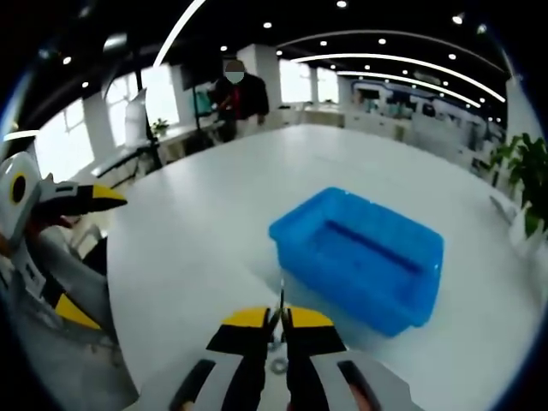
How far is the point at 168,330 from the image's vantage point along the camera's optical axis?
0.464 ft

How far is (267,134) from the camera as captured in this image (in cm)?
84.2

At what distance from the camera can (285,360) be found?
12.2cm

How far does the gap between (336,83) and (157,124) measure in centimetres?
522.3

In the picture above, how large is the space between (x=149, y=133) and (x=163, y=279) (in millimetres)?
791

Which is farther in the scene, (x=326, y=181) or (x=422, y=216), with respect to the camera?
(x=326, y=181)

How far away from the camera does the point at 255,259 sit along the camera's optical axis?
221mm

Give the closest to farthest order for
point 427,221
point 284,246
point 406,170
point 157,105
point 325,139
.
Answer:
point 284,246 < point 427,221 < point 406,170 < point 325,139 < point 157,105

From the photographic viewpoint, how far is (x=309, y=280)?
0.175 meters

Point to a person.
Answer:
[235, 90]

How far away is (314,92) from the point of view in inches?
176.92

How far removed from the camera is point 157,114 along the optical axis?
9.710ft

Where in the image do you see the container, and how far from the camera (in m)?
(364,258), 0.202 m

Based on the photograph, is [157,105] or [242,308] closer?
[242,308]

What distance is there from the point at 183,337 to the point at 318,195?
228mm

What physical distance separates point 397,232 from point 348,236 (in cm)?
6.8

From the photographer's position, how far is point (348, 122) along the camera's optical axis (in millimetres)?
2251

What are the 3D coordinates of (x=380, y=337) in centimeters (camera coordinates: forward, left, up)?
(12.4, -9.9, -11.3)

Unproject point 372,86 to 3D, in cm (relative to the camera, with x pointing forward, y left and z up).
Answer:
(362.1, -272.9, 378.7)
